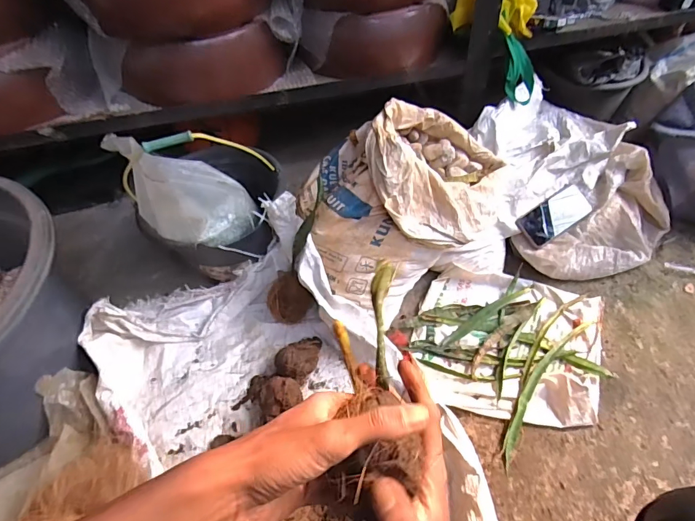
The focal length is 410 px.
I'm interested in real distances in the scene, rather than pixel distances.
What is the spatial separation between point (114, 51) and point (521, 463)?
0.959 metres

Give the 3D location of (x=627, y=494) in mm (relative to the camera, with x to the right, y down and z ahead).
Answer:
(436, 364, 602)

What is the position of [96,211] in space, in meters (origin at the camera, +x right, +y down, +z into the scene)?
(-0.610, -0.122, 1.077)

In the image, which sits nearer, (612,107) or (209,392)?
(209,392)

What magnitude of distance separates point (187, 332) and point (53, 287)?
22.6 cm

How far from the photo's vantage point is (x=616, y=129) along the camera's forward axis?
80.7 centimetres

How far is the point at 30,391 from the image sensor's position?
0.686 metres

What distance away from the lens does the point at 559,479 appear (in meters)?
0.627

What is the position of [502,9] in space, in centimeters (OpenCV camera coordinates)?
(29.6, -47.7, 75.8)

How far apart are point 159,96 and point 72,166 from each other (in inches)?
16.22

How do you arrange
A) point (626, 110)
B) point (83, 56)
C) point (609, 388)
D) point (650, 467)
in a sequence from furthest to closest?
point (626, 110) → point (83, 56) → point (609, 388) → point (650, 467)

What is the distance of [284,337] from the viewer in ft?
2.706

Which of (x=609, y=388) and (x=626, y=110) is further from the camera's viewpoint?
(x=626, y=110)

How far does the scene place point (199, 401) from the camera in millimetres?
764

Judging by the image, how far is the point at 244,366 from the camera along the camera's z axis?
799mm

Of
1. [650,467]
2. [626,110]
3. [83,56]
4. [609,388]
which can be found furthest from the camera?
[626,110]

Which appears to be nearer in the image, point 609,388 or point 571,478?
point 571,478

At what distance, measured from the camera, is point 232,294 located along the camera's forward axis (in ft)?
2.817

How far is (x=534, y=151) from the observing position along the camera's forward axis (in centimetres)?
85.6

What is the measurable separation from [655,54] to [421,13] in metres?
0.615

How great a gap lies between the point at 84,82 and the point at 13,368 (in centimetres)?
49.8

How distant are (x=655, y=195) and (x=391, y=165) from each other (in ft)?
1.937

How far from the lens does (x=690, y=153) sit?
0.787 m
